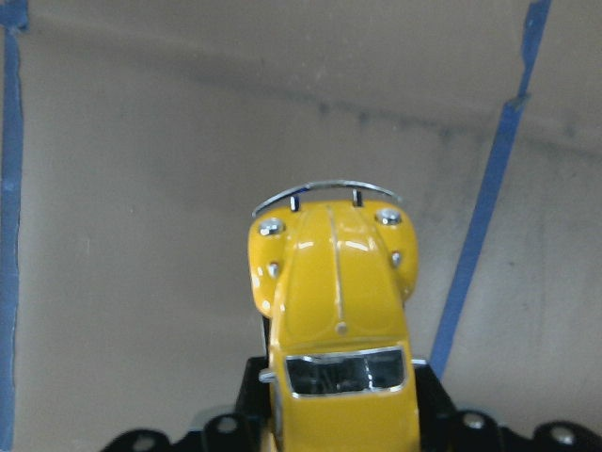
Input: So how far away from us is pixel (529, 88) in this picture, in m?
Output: About 0.211 meters.
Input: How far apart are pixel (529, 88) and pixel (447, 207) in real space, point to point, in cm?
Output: About 6.9 centimeters.
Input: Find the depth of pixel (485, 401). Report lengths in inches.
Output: About 10.0 inches.
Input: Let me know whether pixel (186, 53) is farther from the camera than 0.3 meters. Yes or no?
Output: No.
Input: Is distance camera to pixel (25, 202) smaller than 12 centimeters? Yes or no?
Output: No.
